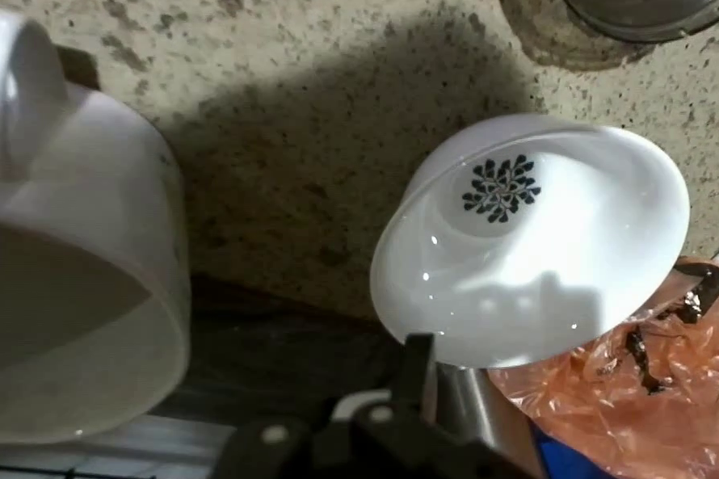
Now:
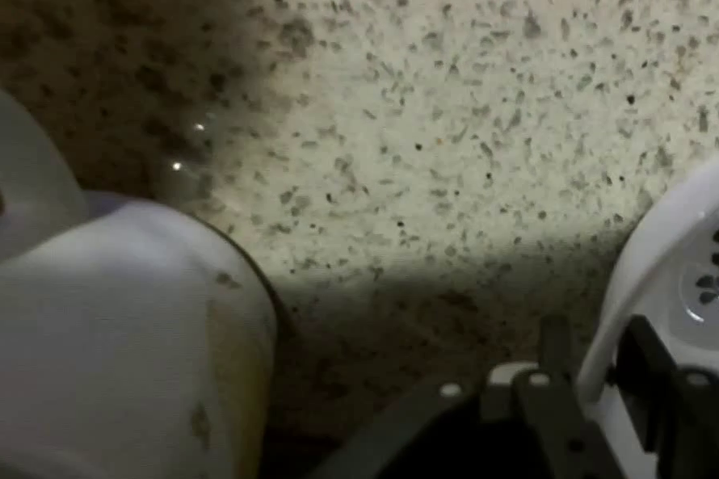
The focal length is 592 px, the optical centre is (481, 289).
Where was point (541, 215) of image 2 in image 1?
[380, 144]
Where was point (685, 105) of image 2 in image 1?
[476, 93]
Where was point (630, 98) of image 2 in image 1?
[444, 83]
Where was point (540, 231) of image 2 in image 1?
[378, 154]
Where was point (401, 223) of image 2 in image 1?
[284, 134]
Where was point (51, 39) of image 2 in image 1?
out of view
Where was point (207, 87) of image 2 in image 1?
[158, 22]
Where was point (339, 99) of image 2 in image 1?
[255, 48]
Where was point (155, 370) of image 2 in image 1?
[152, 219]
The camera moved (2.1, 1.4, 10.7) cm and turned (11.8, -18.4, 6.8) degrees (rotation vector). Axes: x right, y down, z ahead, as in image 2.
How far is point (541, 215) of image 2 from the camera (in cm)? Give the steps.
Same point in image 1: (380, 144)
Lens distortion: small
Corrected for the turn = (380, 144) rotated by (-11.8, 18.4, -6.8) degrees = (563, 271)
Shift in y = 271 − 215 = 56 px
Pixels from centre = 271 − 289 = -18 px
Depth = (focal length × move down − pixels from centre × move ahead) / shift = (592 × 1.4 − (-18) × 10.7) / 56 = (828.8 − (-192.6)) / 56 = 1021.4 / 56 = 18.2 cm
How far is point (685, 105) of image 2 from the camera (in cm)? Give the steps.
Same point in image 1: (476, 93)
Lens distortion: small
Corrected for the turn = (476, 93) rotated by (-11.8, 18.4, -6.8) degrees = (652, 207)
Shift in y = 207 − 105 = 102 px
Pixels from centre = 207 − 289 = -82 px
Depth = (focal length × move down − pixels from centre × move ahead) / shift = (592 × 1.4 − (-82) × 10.7) / 102 = (828.8 − (-877.4)) / 102 = 1706.2 / 102 = 16.7 cm
